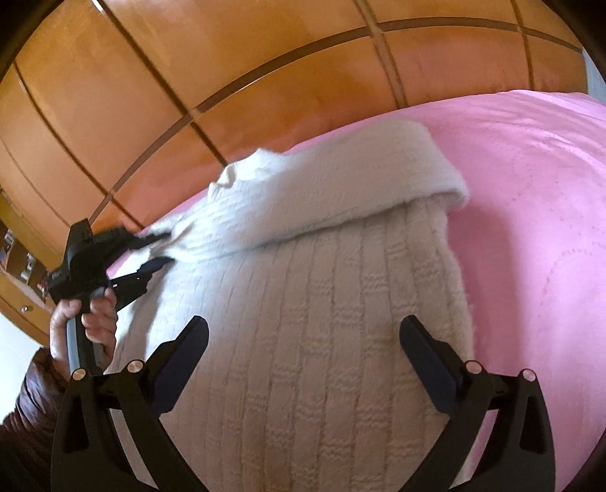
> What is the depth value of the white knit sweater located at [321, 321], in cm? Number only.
14.5
